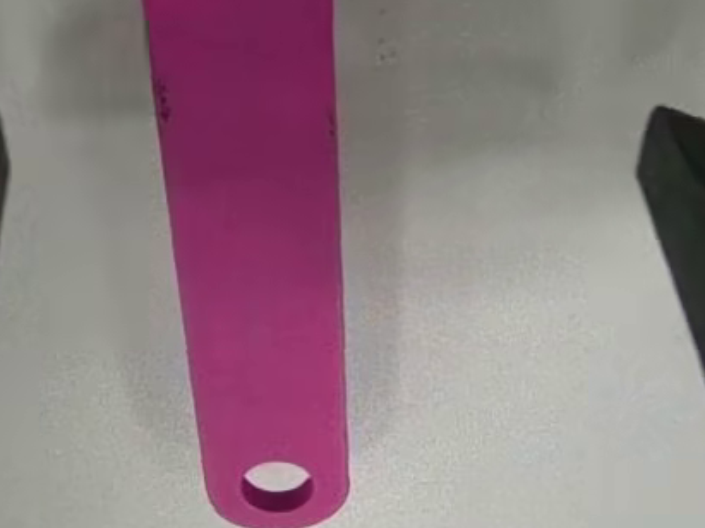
Tell me the distance between the camera and the pink bar at pixel [235, 45]. No need to be exact. Reply in plain English. About 0.11 m from the camera.
Estimate the distance from the camera to point [55, 220]. No need to be exact. Reply in plain English. 0.14 m from the camera.
Find the distance between point [285, 78] and the camera. No need to be exact. Reply in plain English. Its depth is about 0.11 m.
